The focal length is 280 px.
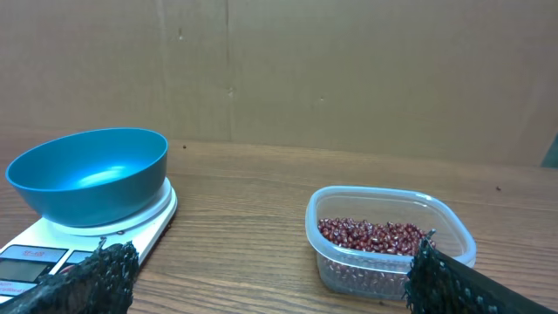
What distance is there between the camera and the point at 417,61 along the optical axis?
0.53 metres

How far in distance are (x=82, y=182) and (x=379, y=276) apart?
391 millimetres

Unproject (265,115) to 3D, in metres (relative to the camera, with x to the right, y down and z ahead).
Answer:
(-0.024, -0.086, 0.608)

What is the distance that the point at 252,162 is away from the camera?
55.8 centimetres

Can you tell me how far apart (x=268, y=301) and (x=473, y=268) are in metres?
0.24

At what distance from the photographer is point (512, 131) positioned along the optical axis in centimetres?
56.0

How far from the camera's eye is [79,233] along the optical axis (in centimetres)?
31.3

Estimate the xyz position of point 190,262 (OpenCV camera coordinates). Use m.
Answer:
(-0.099, 0.124, 0.325)

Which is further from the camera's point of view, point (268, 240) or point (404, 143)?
point (404, 143)

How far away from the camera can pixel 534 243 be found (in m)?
0.37

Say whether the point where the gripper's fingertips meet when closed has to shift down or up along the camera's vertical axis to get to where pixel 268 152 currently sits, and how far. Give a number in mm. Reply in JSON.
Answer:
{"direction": "up", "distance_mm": 42}

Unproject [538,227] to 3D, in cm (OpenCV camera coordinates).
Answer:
(37.5, 10.3, 40.3)

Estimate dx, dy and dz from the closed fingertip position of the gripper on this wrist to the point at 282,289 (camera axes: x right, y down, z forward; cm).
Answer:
(0.7, 10.6, 20.3)

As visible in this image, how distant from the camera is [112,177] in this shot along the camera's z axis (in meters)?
0.40

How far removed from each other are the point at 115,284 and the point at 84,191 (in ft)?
0.79

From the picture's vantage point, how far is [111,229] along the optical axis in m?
0.32

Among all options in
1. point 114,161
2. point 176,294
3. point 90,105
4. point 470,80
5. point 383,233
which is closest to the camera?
point 176,294

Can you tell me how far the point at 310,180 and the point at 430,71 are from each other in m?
0.31

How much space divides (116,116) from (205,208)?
393mm

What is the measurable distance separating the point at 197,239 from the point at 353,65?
41.7cm

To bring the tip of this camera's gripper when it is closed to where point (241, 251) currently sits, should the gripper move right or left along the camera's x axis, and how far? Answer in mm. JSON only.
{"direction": "left", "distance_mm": 43}

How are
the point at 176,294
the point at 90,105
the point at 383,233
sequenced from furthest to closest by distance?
the point at 90,105 > the point at 383,233 > the point at 176,294

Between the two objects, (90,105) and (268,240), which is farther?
(90,105)

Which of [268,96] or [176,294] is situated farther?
[268,96]

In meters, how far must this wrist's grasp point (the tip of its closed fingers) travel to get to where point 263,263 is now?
0.25

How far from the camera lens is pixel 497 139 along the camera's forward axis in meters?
0.57

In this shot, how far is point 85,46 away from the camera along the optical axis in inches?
23.28
